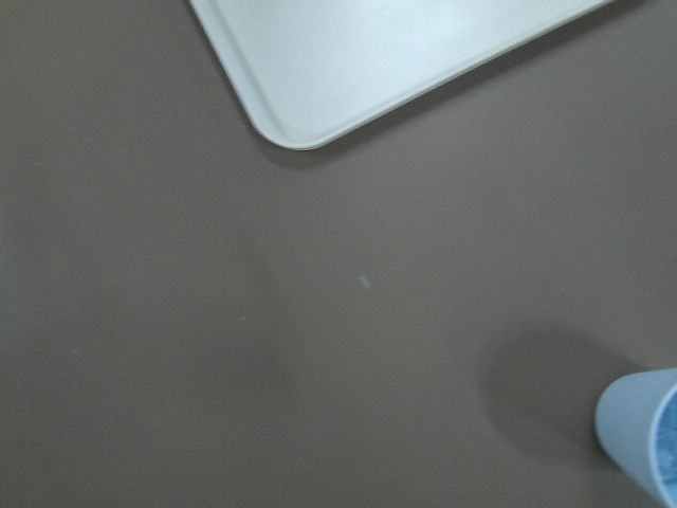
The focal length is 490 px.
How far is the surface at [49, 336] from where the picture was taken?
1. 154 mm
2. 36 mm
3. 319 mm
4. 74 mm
3. 319 mm
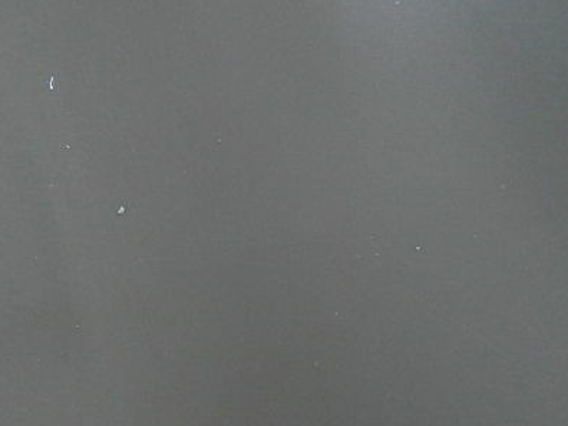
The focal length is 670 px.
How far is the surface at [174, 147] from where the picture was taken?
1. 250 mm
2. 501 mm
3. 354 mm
3. 354 mm
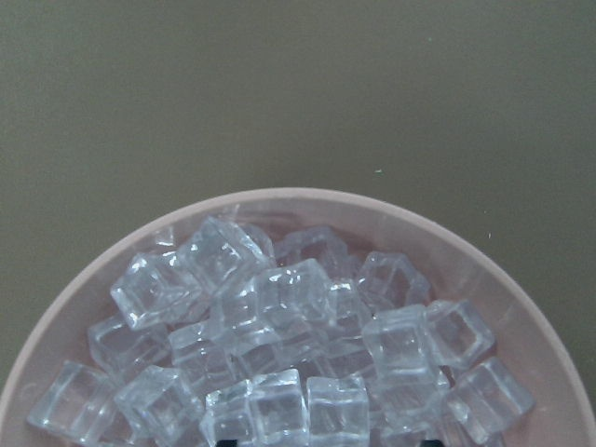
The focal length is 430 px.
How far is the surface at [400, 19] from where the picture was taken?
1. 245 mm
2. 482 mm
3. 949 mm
1. 245 mm
